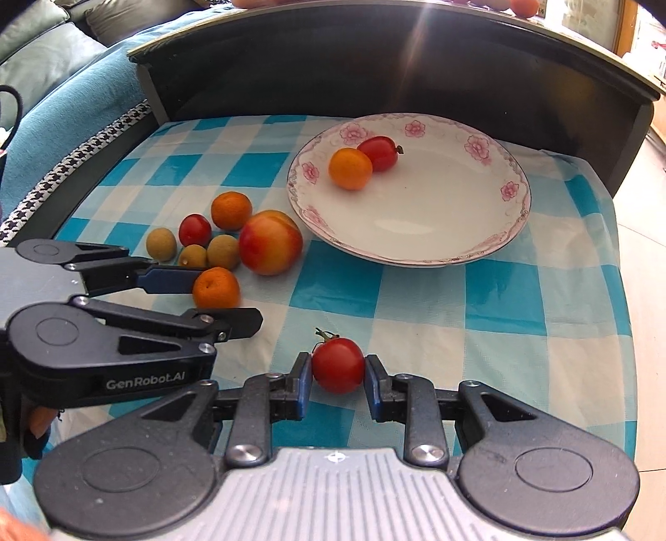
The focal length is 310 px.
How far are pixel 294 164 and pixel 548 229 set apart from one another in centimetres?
20.3

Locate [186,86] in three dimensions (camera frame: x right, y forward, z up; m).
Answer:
(-0.196, 0.308, 0.267)

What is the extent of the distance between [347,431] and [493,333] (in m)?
0.100

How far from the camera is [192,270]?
18.3cm

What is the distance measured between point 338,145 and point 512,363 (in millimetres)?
216

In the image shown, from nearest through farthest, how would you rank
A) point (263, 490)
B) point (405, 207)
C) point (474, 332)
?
point (263, 490), point (474, 332), point (405, 207)

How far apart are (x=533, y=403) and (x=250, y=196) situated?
0.262 metres

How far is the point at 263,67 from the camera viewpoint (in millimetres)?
269

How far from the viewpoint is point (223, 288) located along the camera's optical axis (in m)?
0.180

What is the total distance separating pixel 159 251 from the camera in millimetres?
214

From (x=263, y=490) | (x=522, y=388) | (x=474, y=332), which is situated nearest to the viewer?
(x=263, y=490)

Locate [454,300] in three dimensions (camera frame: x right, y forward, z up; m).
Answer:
(0.072, 0.180, -0.007)

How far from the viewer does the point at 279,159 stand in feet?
0.922

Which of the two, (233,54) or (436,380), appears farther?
(233,54)

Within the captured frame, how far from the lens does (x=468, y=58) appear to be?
201 millimetres

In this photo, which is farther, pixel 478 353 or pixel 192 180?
pixel 192 180

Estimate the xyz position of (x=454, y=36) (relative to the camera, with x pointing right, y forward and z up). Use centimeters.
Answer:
(10.3, 18.7, 22.0)

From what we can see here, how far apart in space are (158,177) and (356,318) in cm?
28.0

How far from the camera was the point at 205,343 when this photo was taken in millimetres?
121

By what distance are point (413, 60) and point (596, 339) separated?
0.273 m

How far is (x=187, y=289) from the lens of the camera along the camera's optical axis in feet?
0.600

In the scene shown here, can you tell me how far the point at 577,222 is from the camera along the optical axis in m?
0.191

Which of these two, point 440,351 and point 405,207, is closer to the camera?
point 440,351
